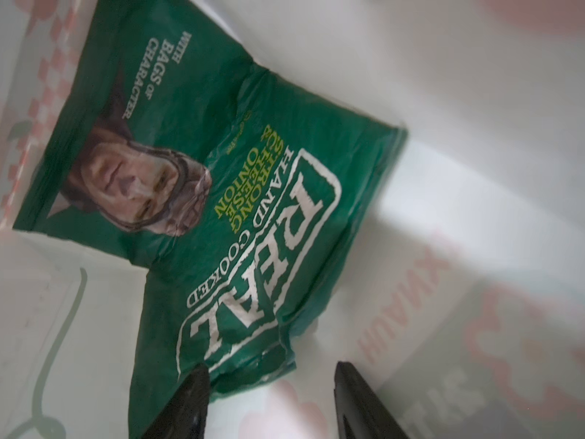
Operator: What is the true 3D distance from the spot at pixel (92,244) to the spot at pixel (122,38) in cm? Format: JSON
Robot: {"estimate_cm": 14.3}
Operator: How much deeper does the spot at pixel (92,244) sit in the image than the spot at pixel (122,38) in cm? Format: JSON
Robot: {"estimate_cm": 4.3}
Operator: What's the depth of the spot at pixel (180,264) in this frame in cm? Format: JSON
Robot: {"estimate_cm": 20.9}
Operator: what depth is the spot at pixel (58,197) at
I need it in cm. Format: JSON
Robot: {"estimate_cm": 16.7}
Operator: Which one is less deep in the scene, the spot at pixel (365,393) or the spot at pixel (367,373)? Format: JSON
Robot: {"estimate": "spot at pixel (365,393)"}
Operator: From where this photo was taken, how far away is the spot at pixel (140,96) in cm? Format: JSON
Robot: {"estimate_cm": 16.1}
